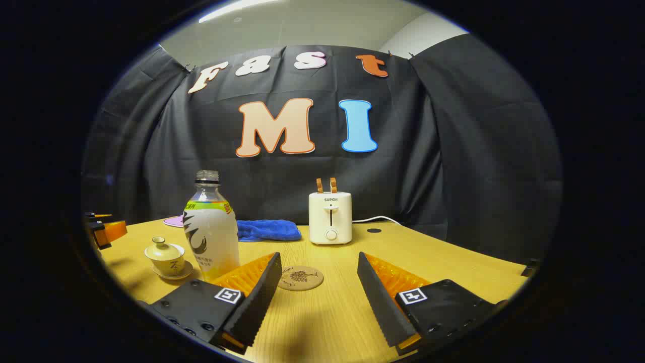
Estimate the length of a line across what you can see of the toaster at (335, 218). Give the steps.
Real size ≈ 12.7 cm
Edges: (309, 218), (351, 218)
Size in pixels = 351 - 309 = 42 px
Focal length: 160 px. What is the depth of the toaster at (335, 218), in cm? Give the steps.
Depth = focal length × real size / size in pixels = 160 × 12.7 / 42 = 48.4 cm
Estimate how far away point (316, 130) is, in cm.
71.7
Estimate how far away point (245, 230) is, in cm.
46.6
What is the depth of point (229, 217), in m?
0.15
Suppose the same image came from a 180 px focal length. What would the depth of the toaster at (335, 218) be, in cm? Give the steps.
Depth = focal length × real size / size in pixels = 180 × 12.7 / 42 = 54.4 cm
